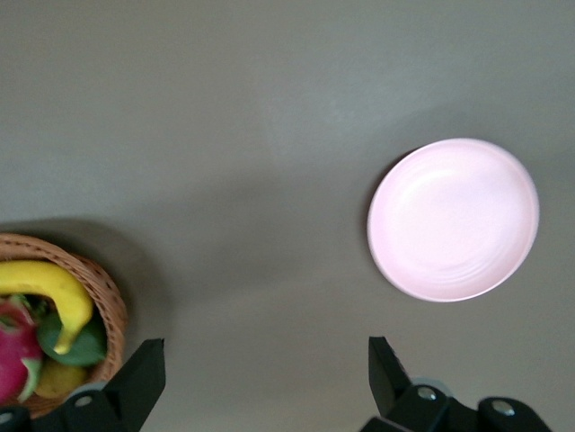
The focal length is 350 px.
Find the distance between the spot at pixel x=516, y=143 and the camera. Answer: about 42 centimetres
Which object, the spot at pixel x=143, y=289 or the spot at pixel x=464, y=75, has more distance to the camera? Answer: the spot at pixel x=143, y=289
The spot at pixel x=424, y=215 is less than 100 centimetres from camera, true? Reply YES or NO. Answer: YES
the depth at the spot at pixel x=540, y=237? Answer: about 44 centimetres
